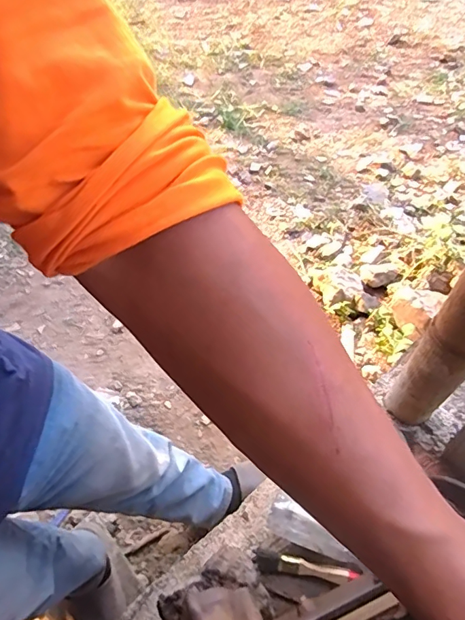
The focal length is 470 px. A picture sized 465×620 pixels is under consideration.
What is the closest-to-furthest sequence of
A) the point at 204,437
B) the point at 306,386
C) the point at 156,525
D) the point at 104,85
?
the point at 104,85, the point at 306,386, the point at 156,525, the point at 204,437

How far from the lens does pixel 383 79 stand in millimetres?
2465

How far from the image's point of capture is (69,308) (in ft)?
5.77

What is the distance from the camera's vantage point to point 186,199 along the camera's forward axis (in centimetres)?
18.0

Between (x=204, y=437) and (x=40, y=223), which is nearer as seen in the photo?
(x=40, y=223)

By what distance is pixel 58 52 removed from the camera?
0.532 feet

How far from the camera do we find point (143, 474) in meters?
0.77

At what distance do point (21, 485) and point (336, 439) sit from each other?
1.464 feet

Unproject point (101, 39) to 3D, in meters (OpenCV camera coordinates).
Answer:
(-0.047, -0.097, 0.171)

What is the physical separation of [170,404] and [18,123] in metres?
1.32

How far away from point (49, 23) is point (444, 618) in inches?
11.05

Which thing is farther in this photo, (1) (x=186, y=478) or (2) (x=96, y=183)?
(1) (x=186, y=478)

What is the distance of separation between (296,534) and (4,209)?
2.262 ft

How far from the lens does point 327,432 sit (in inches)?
7.98

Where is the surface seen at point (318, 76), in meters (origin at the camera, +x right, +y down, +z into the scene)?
(0.453, -1.229, 2.499)

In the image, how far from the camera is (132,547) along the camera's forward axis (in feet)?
3.93

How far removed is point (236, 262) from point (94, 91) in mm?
80

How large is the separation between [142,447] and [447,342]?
0.50 m

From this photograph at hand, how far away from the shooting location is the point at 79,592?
1.05 m

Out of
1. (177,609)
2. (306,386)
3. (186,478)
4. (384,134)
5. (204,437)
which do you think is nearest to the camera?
(306,386)

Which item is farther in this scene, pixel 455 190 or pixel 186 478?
pixel 455 190

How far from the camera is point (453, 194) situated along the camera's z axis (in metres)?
1.86

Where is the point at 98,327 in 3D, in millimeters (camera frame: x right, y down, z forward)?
(-469, 61, 1666)
